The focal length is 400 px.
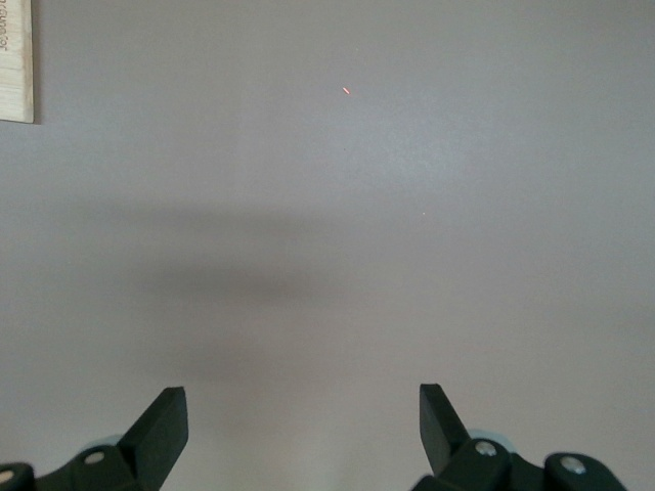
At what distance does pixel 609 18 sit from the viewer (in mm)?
498

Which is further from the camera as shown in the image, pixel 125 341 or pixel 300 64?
pixel 125 341

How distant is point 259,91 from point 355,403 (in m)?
0.467

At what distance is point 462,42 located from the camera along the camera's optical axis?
0.505 metres

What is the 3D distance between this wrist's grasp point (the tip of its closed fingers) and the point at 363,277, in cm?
40.3

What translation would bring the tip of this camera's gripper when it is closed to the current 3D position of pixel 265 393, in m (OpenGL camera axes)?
(-0.086, -0.161, -0.432)

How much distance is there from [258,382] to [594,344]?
1.636ft

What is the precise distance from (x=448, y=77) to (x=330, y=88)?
6.11 inches

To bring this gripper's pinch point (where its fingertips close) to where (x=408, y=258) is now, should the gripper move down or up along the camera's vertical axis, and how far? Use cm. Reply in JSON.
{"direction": "up", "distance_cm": 4.4}

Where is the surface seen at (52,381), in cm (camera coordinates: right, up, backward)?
(-42.1, -20.4, -59.6)

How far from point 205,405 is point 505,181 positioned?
0.545m

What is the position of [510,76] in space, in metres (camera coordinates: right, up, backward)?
(0.234, 0.223, -0.511)

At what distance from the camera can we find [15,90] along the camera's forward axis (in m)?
0.510

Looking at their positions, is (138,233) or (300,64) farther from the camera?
(138,233)

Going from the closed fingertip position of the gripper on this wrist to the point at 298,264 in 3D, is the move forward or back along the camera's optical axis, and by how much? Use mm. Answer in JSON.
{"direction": "forward", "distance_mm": 396}

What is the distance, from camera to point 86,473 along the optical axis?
3.83 inches

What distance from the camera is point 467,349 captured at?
57.9cm

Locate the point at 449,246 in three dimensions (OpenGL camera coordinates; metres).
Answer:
(0.167, 0.002, -0.552)

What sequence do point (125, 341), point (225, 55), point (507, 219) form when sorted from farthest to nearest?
point (125, 341) → point (507, 219) → point (225, 55)

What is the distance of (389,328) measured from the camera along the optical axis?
1.887ft

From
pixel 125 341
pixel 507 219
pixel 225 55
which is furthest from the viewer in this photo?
pixel 125 341

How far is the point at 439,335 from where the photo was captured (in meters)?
0.576

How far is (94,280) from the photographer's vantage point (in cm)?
56.7

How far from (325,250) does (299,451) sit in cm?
32.2

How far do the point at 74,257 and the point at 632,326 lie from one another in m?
0.812

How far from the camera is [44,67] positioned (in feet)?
1.692

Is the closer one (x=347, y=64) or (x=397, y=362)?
(x=347, y=64)
